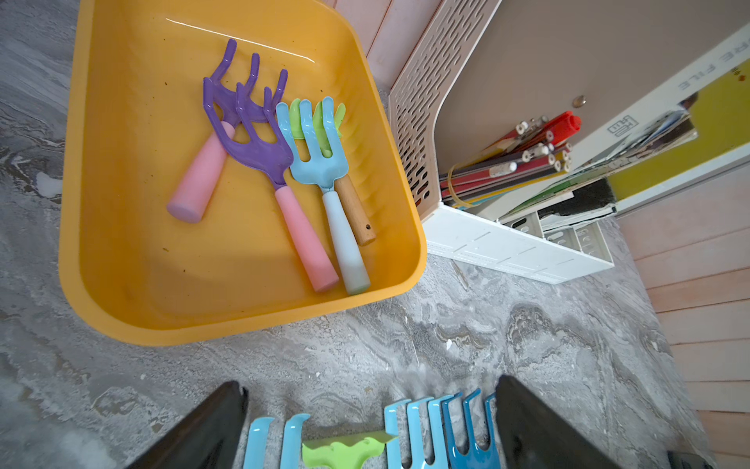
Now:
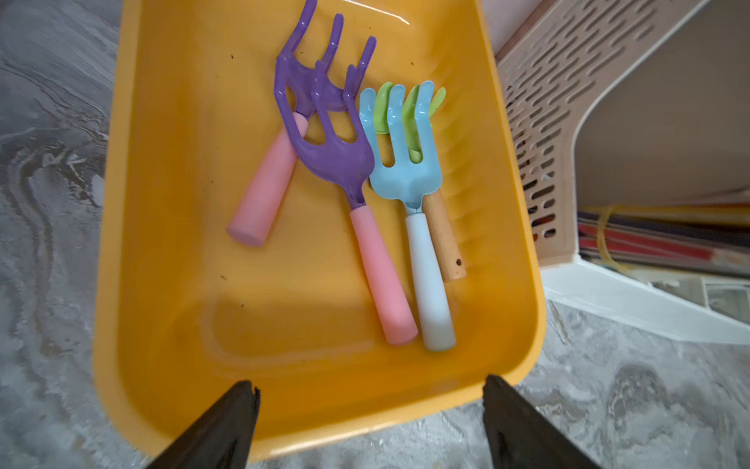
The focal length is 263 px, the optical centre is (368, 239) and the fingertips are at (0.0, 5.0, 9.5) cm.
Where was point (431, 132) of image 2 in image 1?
[338, 137]
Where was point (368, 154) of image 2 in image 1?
[288, 152]
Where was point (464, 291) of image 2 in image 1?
[376, 251]
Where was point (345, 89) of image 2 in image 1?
[265, 106]
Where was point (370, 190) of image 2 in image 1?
[292, 178]
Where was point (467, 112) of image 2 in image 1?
[362, 122]
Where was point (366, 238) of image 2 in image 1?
[288, 210]
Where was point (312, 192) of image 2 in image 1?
[242, 181]
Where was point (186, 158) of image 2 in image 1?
[127, 156]
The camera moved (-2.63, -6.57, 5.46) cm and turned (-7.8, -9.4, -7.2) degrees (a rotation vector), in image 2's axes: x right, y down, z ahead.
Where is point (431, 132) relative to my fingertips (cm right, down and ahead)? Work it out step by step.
In image 1: (338, 137)
Lens distortion: small
With the camera's turn undone = (338, 137) rotated by (7.8, 9.4, 7.2) degrees = (397, 93)
Shift in y = 93 - 132 = -39 px
Pixels from centre = 93 - 239 = -146 px
Depth = (focal length * move down - pixels from centre * move ahead) / shift = (263 * (-6.57) - (-146) * 5.46) / (-39) = (-1727.91 - (-797.16)) / (-39) = -930.75 / (-39) = 23.9 cm
Right of the camera: about 5.7 cm
Down from the camera: about -9.1 cm
Offset = (right, down, depth) - fingertips = (5.7, -9.1, 23.9) - (0.0, 5.0, 9.5) = (5.7, -14.1, 14.4) cm
Would closing now pinch that exact spot? no
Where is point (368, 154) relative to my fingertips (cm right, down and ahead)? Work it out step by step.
In image 1: (288, 152)
Lens distortion: small
With the camera's turn undone = (288, 152) rotated by (7.8, 9.4, 7.2) degrees = (344, 107)
Shift in y = 107 - 154 = -47 px
Pixels from centre = 107 - 239 = -132 px
Depth = (focal length * move down - pixels from centre * move ahead) / shift = (263 * (-6.57) - (-132) * 5.46) / (-47) = (-1727.91 - (-720.72)) / (-47) = -1007.19 / (-47) = 21.4 cm
Right of the camera: about 0.0 cm
Down from the camera: about -6.5 cm
Offset = (right, down, depth) - fingertips = (0.0, -6.5, 21.4) - (0.0, 5.0, 9.5) = (0.0, -11.5, 11.9) cm
Would closing now pinch that exact spot? no
